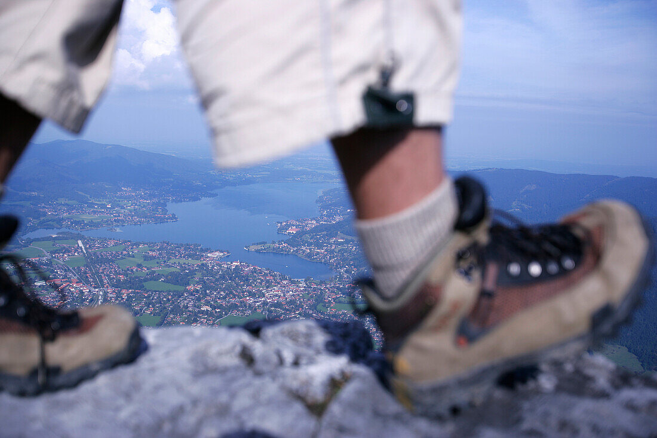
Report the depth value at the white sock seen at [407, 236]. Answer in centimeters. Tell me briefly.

The distance from the camera to the white sock seen at [407, 236] is 47.0 centimeters.

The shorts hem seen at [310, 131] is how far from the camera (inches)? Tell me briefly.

The camera sees the shorts hem seen at [310, 131] at a depth of 17.6 inches.

